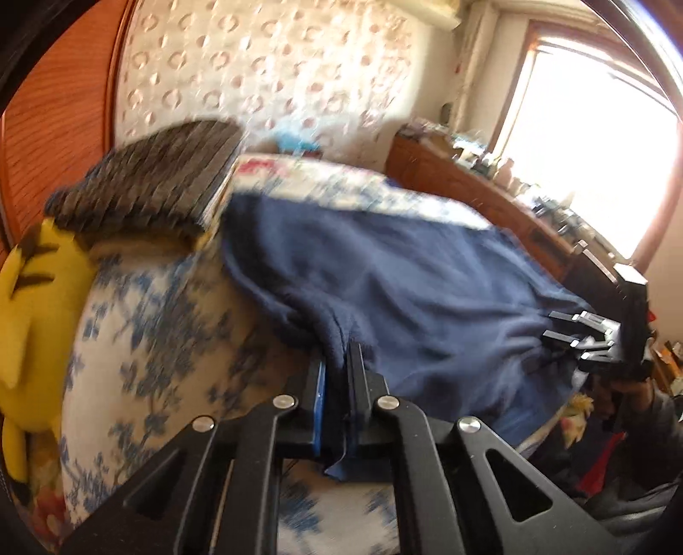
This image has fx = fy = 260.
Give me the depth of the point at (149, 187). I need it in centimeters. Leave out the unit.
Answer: 16.0
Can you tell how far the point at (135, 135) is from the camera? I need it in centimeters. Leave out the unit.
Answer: 127.4
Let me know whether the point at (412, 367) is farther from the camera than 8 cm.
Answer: Yes.
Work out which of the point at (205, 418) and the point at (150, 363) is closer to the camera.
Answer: point at (205, 418)
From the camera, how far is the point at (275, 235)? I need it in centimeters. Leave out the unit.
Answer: 24.5
